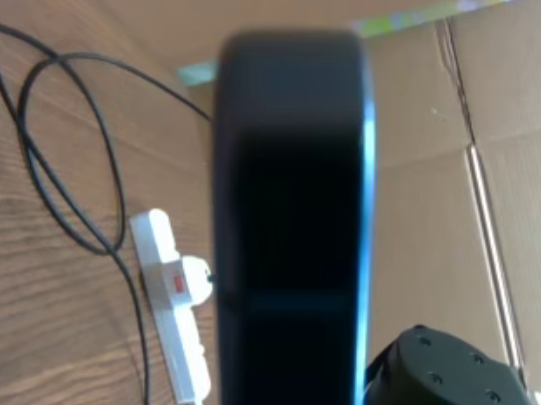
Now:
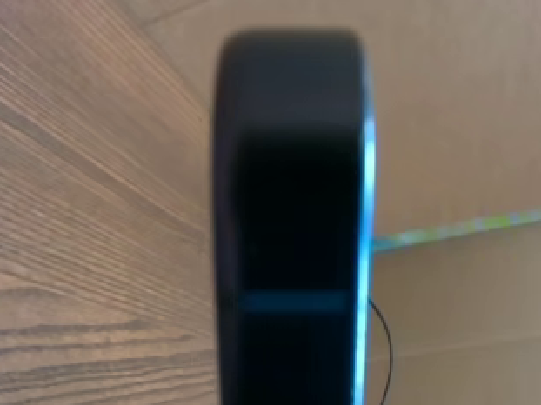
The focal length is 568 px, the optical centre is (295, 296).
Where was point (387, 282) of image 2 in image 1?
hidden
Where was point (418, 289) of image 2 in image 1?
hidden
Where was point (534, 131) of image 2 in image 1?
out of view
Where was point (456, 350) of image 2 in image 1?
hidden
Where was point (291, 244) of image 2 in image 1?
on the gripper
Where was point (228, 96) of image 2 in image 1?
on the gripper
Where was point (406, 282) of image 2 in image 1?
hidden
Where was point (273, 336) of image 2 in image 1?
on the gripper
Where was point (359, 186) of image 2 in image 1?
on the gripper
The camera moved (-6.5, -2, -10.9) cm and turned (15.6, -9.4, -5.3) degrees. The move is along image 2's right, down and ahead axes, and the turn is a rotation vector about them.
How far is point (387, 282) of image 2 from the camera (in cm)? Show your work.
In image 1: hidden, so can't triangulate
Depth ≈ 111.5 cm
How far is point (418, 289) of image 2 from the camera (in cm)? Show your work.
In image 1: hidden, so can't triangulate
Depth ≈ 109.5 cm
